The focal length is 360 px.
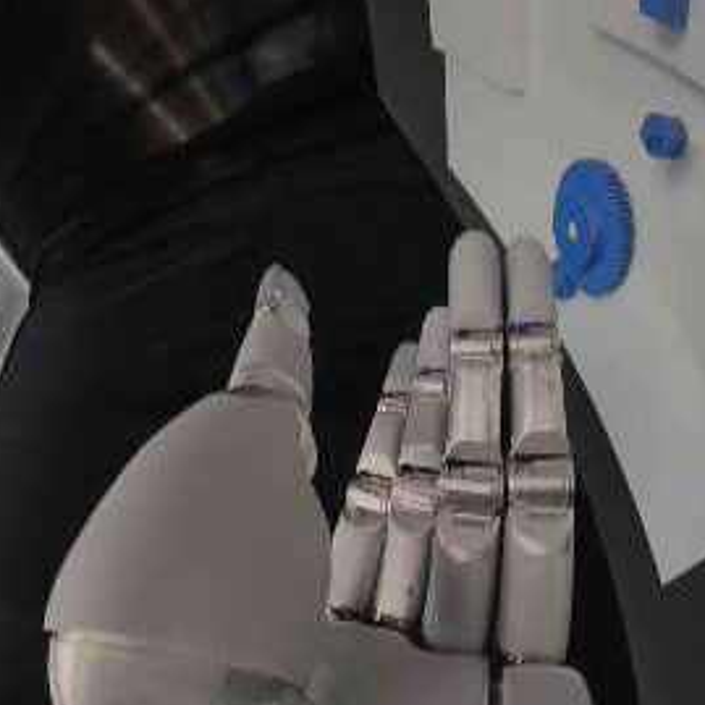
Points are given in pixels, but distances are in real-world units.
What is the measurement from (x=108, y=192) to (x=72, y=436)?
2.765 ft

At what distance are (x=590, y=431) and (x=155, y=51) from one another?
133.4 centimetres

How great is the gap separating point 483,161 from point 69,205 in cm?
170.5

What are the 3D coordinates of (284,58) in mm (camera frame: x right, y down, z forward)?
(-187, -753, 1000)

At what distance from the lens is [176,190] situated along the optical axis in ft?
4.121

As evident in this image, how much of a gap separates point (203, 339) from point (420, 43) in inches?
31.83

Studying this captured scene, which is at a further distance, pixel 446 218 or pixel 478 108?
pixel 446 218

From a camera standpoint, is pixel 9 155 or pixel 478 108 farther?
pixel 9 155

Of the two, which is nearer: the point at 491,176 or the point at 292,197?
the point at 491,176

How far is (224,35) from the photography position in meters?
0.922

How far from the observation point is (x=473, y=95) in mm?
248

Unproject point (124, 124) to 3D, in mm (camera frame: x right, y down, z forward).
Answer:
(-803, -709, 1066)

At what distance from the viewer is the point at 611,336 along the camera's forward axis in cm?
17.4

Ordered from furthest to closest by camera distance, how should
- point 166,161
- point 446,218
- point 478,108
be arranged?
point 166,161 > point 446,218 > point 478,108

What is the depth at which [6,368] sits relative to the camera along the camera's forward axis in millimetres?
1224

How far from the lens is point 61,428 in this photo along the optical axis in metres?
0.927

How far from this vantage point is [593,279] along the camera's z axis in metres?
0.166

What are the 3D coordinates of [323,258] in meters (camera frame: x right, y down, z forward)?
(-0.075, -0.203, 0.951)

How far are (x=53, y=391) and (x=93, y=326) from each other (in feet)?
0.829

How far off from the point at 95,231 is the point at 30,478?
2.987 ft

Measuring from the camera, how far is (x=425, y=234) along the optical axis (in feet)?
2.990

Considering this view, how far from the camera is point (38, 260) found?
137.8 cm

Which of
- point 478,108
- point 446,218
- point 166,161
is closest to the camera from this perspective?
point 478,108
